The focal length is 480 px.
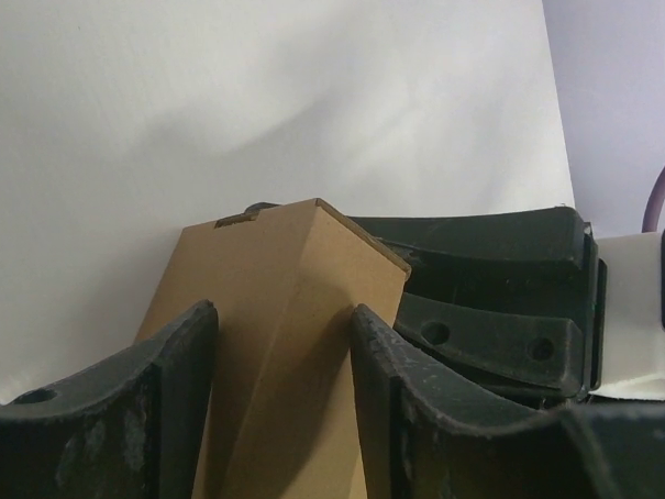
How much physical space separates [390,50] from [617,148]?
471 mm

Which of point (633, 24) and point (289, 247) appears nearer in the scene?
point (289, 247)

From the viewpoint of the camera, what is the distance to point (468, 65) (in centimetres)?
41.0

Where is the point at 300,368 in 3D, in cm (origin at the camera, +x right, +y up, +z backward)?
(-0.9, -3.1, -12.4)

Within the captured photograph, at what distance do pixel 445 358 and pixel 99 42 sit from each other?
0.172m

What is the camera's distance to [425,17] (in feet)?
1.165

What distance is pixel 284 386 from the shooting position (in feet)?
0.397

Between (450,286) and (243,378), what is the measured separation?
9.6 cm

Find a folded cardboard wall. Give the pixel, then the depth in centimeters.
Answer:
(287,284), 12.5 centimeters

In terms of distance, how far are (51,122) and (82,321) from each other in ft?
0.241

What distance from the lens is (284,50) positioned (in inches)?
9.76

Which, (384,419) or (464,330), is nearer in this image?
(384,419)

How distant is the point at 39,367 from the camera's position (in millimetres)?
160

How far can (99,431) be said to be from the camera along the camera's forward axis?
0.061m

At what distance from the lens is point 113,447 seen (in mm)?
66

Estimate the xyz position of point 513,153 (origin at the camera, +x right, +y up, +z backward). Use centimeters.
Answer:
(18.0, 9.6, -48.7)

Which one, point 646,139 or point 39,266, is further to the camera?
point 646,139

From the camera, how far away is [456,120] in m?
0.392
